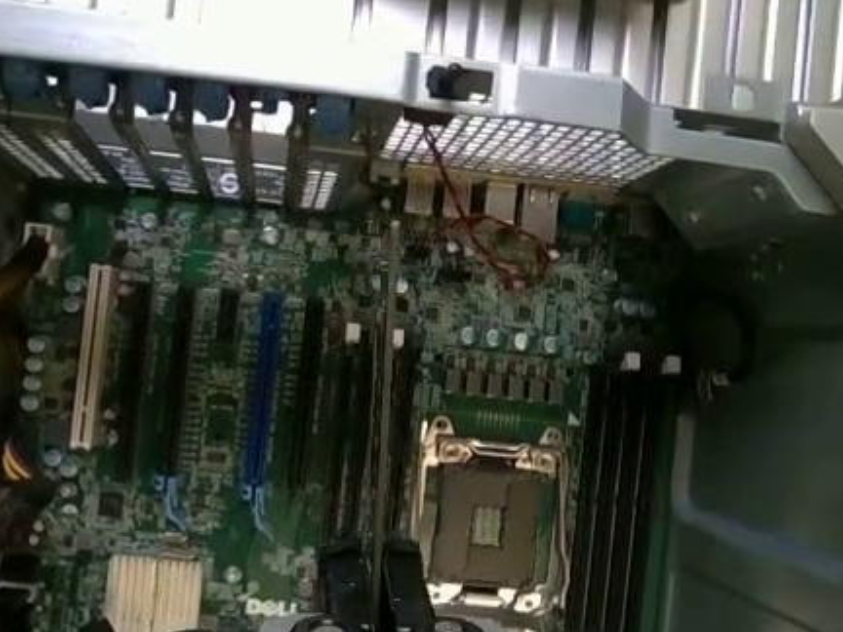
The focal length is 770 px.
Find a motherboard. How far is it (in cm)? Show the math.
Pixel: (256, 383)
Edge pixels: (18, 433), (580, 443)
Apparent span = sqrt((580 - 18)**2 + (443 - 433)**2) = 562 px
True span ~ 26.8 cm
Distance = focal length * true span / apparent span = 770 * 26.8 / 562 = 36.7 cm
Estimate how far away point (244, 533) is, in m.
0.37
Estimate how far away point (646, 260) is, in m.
0.38
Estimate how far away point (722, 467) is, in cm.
34.7
